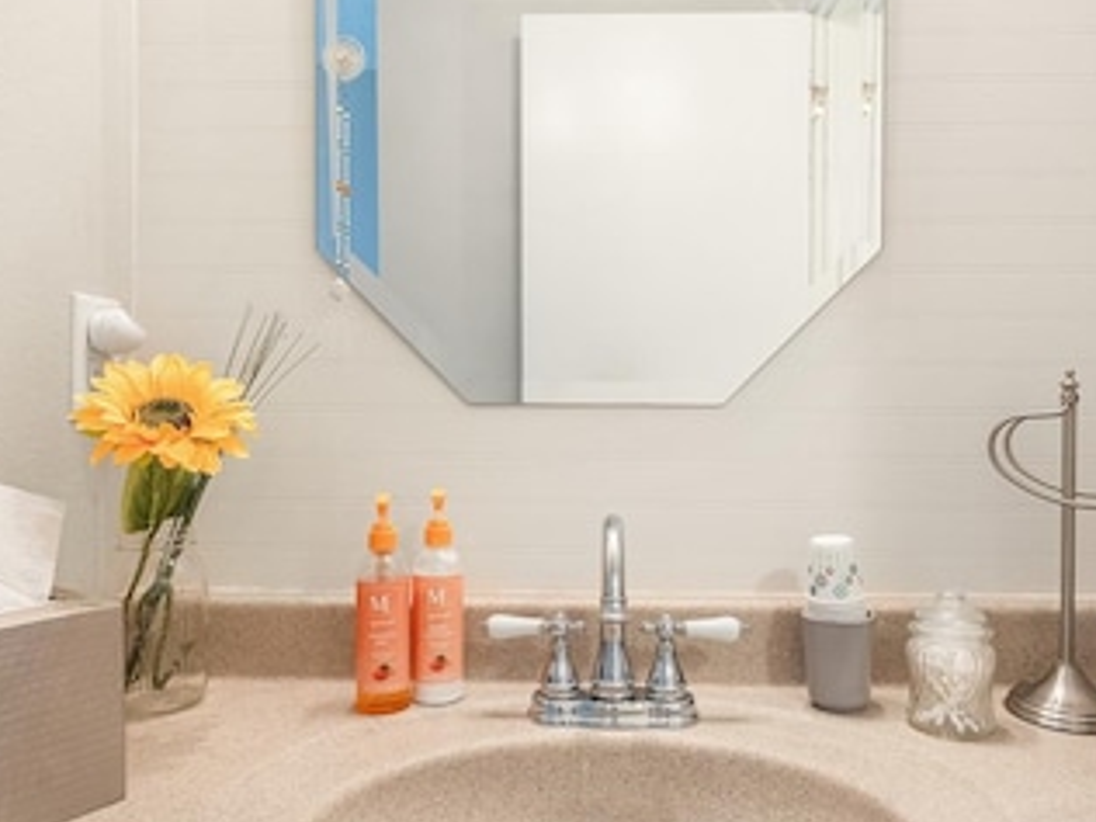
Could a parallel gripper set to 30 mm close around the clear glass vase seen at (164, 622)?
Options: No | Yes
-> No
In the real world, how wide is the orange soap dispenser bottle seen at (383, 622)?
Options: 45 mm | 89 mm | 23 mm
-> 45 mm
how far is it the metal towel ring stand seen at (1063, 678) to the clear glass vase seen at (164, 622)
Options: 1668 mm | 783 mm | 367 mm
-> 783 mm
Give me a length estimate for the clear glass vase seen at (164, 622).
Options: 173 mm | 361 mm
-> 173 mm
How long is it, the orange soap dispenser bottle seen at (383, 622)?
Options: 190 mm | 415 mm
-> 190 mm
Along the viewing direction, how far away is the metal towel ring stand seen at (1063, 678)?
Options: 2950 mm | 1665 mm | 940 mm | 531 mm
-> 940 mm
